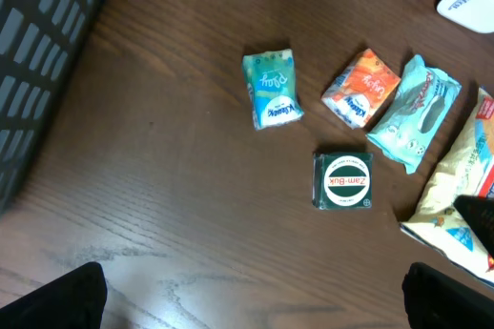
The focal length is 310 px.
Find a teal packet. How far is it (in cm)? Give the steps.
Pixel: (403, 133)
Edge pixels: (388, 158), (438, 68)
Size in the image = sqrt((438 - 388)^2 + (158 - 68)^2) = 103 px
Real size ≈ 11.4 cm
Depth = focal length * real size / size in the image = 310 * 11.4 / 103 = 34.3 cm
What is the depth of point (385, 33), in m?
0.37
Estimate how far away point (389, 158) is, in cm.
37.7
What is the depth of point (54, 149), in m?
0.31
